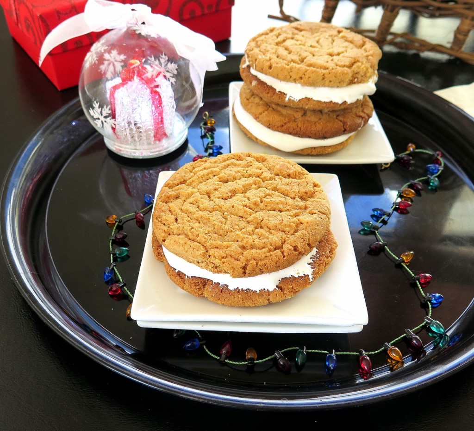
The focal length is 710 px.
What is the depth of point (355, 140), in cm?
43.5
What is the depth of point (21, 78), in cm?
51.7
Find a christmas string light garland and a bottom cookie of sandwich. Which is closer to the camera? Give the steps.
Christmas string light garland: pixel (374, 250), depth ≈ 37.7 cm
Bottom cookie of sandwich: pixel (247, 293), depth ≈ 32.0 cm
Depths: 32.0 < 37.7
Answer: bottom cookie of sandwich
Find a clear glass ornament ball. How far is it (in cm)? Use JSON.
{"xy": [139, 92], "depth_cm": 40.4}
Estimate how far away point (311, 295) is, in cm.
33.0
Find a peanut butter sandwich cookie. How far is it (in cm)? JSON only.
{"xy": [243, 228], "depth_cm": 32.7}
